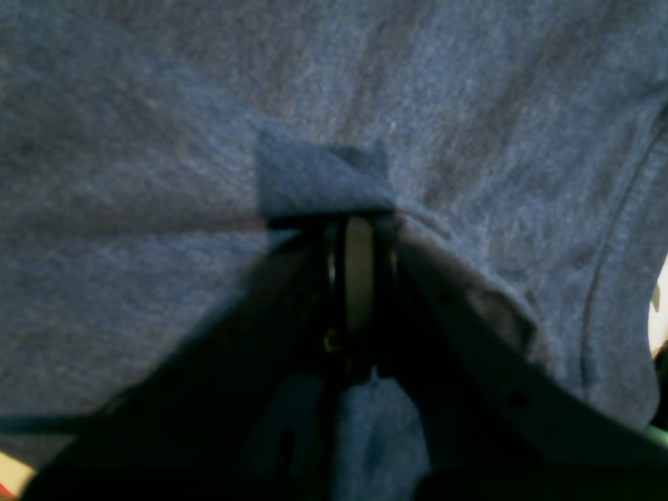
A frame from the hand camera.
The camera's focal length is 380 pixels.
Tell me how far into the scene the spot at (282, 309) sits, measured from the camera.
About 7.7 cm.
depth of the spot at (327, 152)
The camera is 10.4 cm from the spot at (327, 152).
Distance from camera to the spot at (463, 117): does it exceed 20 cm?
No.
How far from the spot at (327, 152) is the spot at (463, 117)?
Approximately 5.1 cm.
